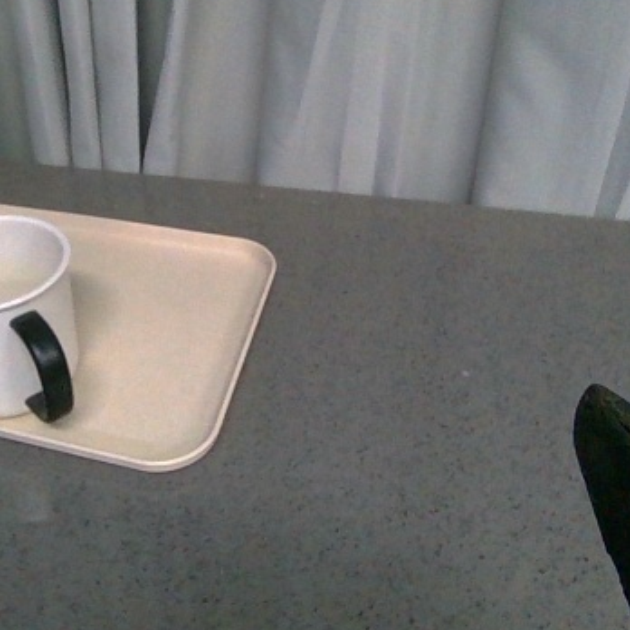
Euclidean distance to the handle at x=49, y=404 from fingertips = 0.302 metres
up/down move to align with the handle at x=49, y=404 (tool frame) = 0.194 metres down
